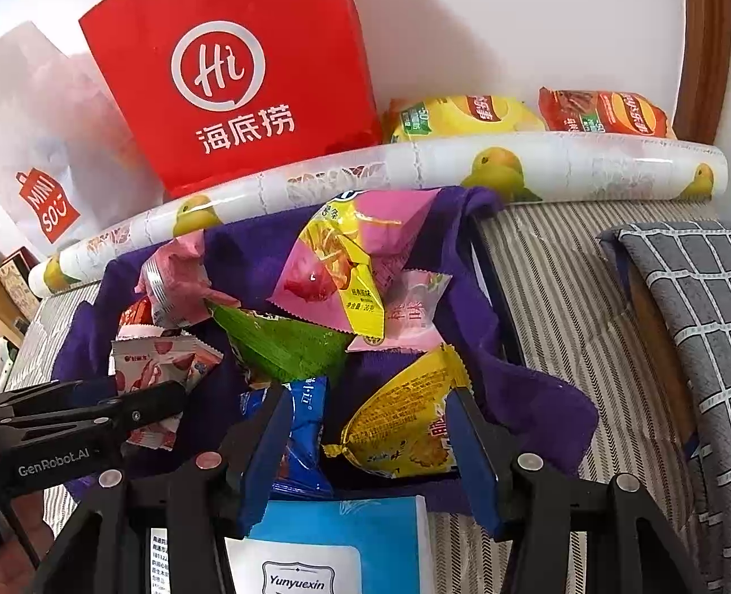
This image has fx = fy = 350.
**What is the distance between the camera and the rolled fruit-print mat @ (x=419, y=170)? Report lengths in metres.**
approximately 0.242 m

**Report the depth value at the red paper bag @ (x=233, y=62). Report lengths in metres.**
approximately 0.214 m

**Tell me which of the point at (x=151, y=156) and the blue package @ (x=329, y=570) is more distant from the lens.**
the point at (x=151, y=156)

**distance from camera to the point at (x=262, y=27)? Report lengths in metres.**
approximately 0.193 m

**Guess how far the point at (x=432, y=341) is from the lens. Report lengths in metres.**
approximately 0.183 m

